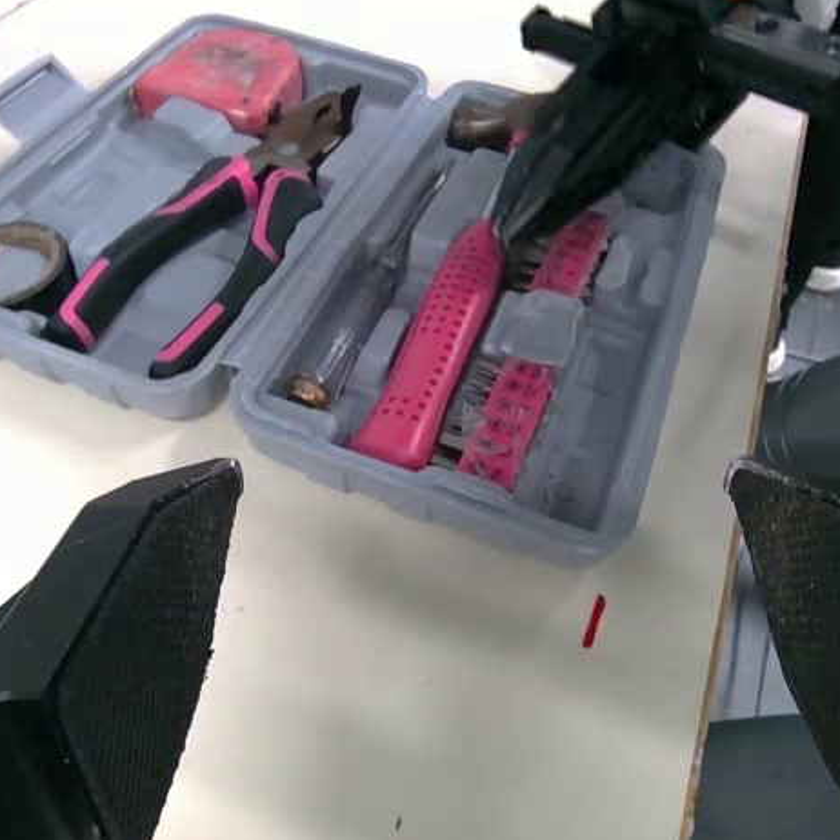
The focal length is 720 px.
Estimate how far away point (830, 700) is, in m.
0.079
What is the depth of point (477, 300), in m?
0.237
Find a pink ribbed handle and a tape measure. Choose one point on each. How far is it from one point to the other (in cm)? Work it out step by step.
Pink ribbed handle: at (428, 348), depth ≈ 22.4 cm
Tape measure: at (237, 70), depth ≈ 30.1 cm
Difference across the image ≈ 15.1 cm
Depth difference = 30.1 - 22.4 = 7.7 cm
Distance = √(difference across the image² + depth difference²) = √(15.1² + 7.7²) = 16.9 cm
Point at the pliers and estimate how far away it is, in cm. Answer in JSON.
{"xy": [266, 219], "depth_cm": 25.2}
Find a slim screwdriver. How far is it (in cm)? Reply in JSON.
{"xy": [375, 304], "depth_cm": 24.1}
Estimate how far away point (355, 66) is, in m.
0.318
